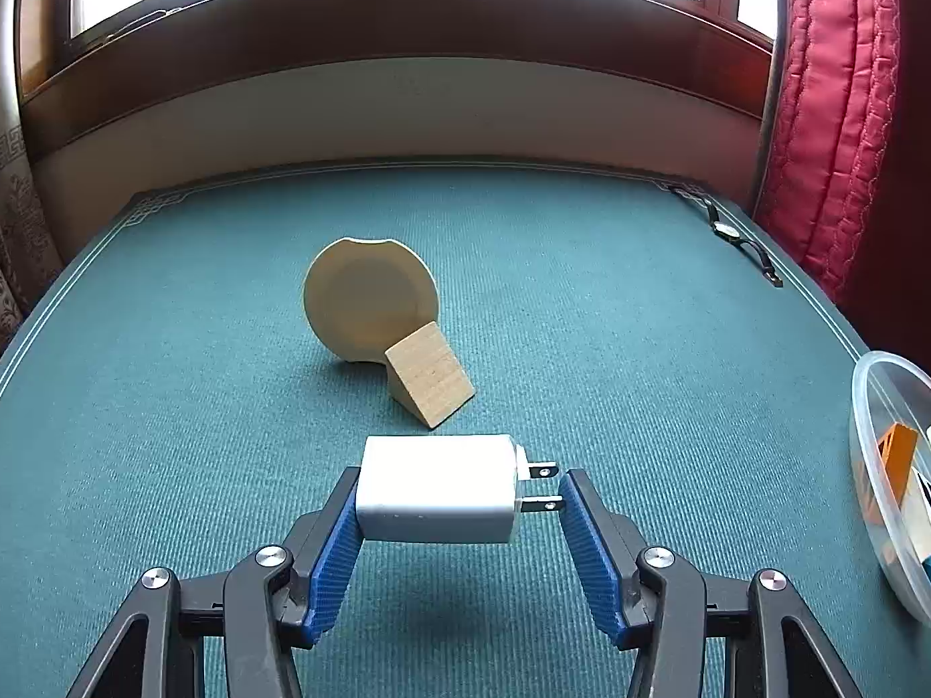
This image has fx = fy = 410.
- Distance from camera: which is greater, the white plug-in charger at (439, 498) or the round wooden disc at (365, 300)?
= round wooden disc
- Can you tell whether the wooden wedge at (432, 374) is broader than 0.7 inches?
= Yes
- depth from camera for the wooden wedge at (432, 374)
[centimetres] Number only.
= 18.3
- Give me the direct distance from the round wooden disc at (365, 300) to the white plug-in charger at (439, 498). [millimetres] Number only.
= 116
